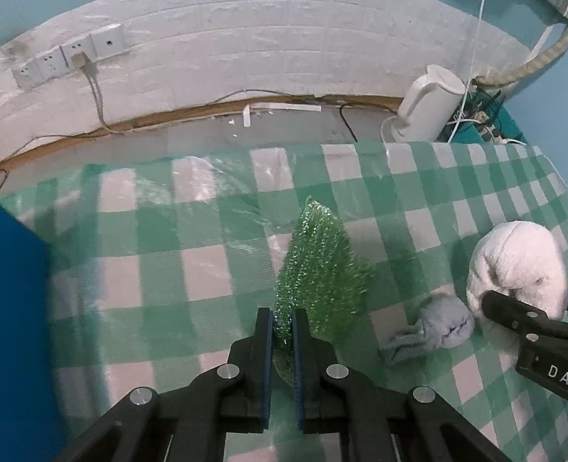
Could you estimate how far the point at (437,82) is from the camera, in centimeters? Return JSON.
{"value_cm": 54.9}
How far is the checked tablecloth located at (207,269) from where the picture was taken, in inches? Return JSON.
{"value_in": 7.0}
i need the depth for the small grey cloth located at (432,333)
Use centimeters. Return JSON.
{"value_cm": 16.4}
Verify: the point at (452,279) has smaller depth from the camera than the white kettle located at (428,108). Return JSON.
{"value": true}
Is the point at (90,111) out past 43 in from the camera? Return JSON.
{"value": false}
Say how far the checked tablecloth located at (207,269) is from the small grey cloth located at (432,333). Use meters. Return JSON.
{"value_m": 0.159}
